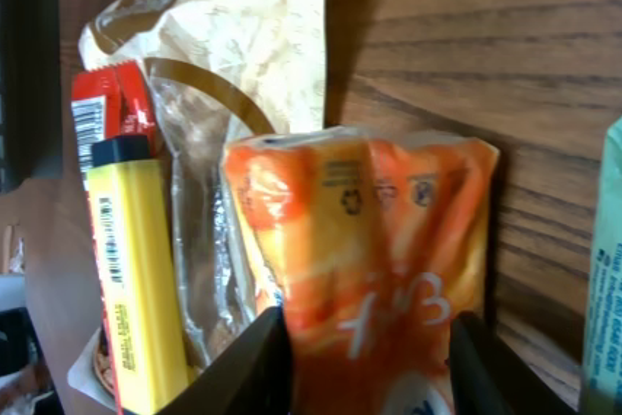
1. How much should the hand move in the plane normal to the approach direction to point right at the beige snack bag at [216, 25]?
4.3cm left and 5.1cm up
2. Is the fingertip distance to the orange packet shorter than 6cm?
yes
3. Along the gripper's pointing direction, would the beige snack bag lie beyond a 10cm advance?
no
